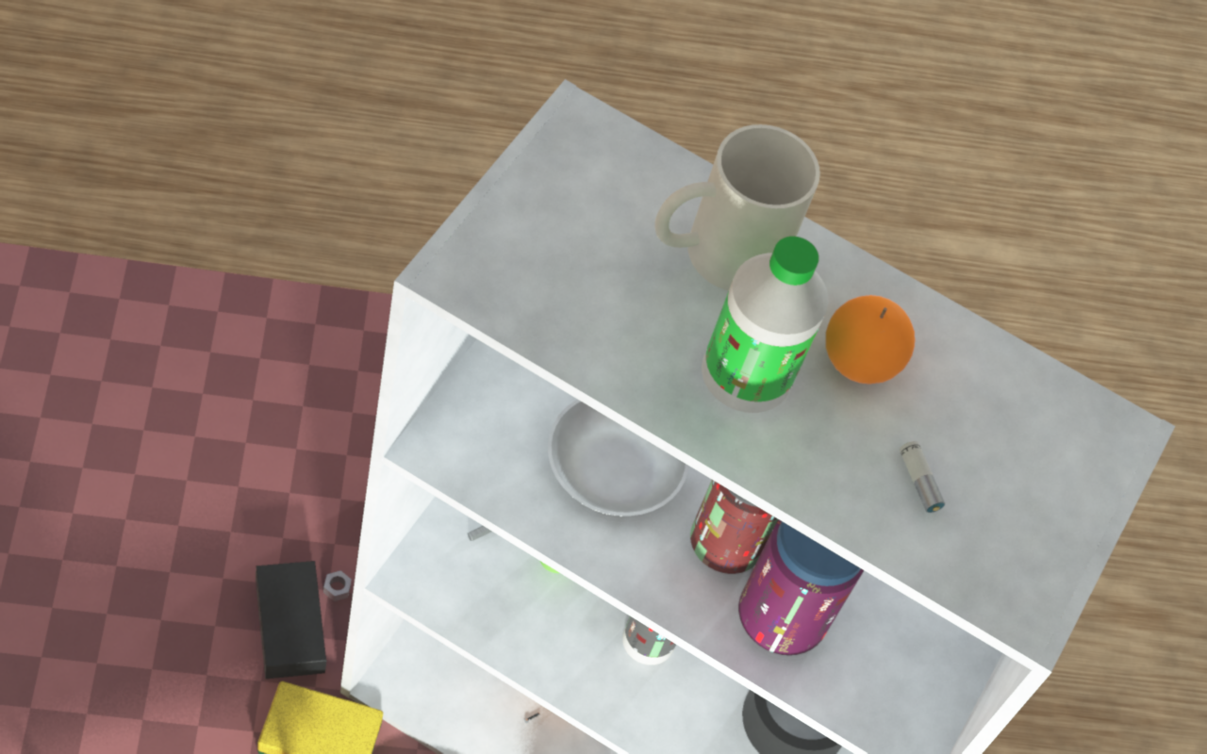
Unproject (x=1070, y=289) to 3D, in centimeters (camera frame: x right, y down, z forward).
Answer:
(80.3, -15.0, 344.6)

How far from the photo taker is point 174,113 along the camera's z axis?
10.939 ft

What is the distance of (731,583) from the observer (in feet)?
5.251

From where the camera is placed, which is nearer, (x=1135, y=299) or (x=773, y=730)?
(x=773, y=730)

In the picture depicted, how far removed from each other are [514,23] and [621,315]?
222.0 centimetres

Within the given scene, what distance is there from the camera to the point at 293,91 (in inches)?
133.82

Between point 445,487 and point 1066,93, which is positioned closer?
point 445,487

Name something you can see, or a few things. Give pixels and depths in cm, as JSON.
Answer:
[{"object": "mug", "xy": [737, 218], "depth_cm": 138.6}, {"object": "bottle", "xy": [766, 327], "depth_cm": 131.5}]

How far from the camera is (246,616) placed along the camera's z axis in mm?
2049

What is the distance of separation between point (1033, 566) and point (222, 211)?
6.960 feet

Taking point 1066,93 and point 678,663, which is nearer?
point 678,663

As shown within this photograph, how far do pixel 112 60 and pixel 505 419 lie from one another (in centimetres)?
196.2

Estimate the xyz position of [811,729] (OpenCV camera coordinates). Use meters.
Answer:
(0.188, 0.319, 1.809)

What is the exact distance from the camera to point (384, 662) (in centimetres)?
203.6

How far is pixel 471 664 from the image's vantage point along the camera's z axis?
6.726 ft

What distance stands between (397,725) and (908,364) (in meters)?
0.790

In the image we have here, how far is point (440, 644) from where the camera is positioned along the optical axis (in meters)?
2.057

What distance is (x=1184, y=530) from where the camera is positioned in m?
3.221
